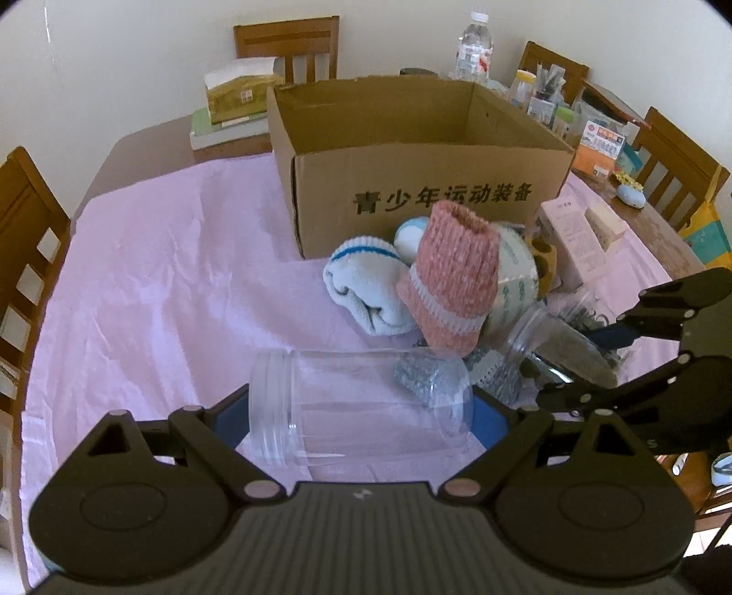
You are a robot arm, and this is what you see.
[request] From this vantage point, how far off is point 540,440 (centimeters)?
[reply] 7.6 cm
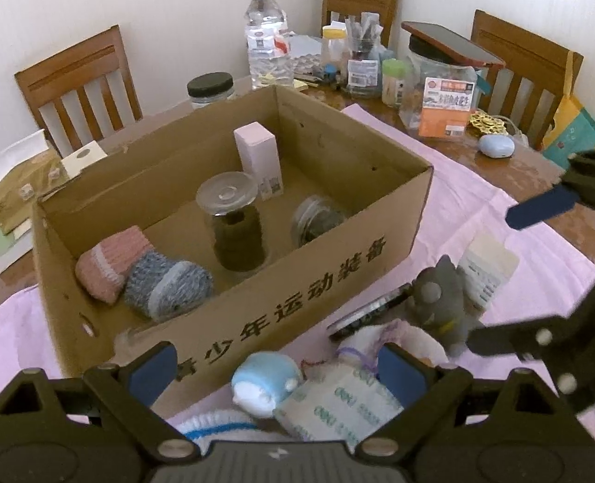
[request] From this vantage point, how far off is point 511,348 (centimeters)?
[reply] 13.0 cm
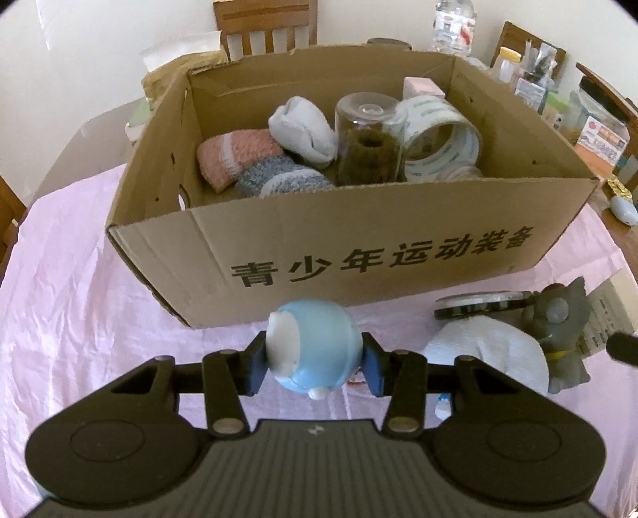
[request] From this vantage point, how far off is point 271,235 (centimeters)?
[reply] 12.5 cm
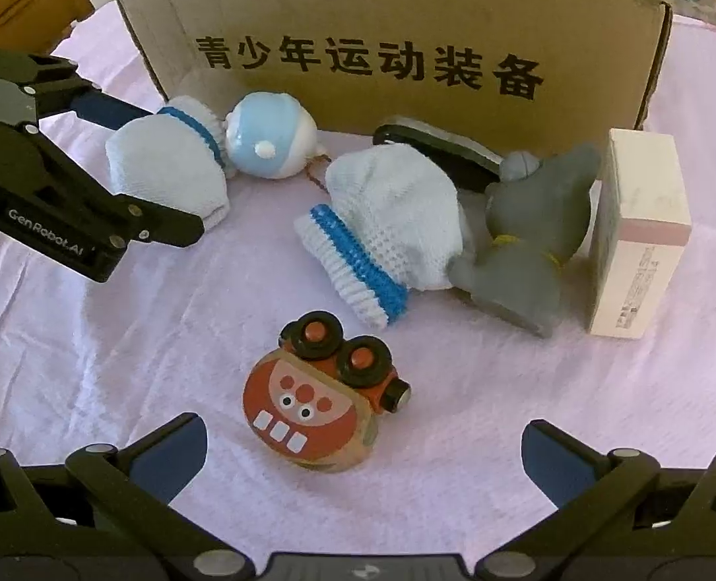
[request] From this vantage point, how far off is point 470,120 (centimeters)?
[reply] 23.4 cm
